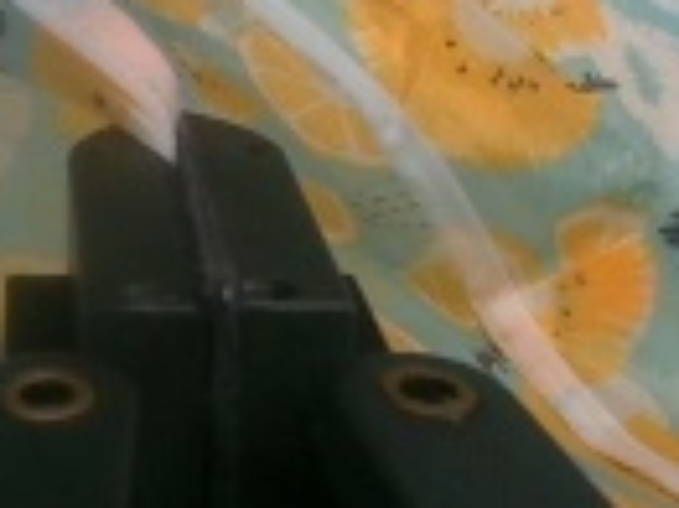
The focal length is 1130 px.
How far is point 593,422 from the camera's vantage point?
24.4 cm

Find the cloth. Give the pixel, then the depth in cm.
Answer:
[650,49], 31.0 cm

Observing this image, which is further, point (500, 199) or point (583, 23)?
point (583, 23)

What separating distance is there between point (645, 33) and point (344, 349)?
0.820ft

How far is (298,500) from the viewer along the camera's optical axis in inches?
3.28

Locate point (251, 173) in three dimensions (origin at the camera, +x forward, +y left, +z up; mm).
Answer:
(103, 8, 7)

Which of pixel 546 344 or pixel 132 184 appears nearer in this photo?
pixel 132 184

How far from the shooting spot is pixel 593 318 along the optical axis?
0.851ft

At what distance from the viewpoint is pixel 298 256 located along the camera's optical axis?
0.088 meters

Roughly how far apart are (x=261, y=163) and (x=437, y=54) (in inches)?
6.69

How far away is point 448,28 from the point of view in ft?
0.908

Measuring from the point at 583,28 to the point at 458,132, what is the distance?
56 mm

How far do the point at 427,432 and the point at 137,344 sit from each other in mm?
22

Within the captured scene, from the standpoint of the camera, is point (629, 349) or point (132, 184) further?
point (629, 349)

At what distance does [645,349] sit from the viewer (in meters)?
0.258

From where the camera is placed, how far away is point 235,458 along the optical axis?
0.269 feet

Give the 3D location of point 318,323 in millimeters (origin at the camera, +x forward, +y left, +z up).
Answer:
(82, 2, -5)

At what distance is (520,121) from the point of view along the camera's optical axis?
266 mm
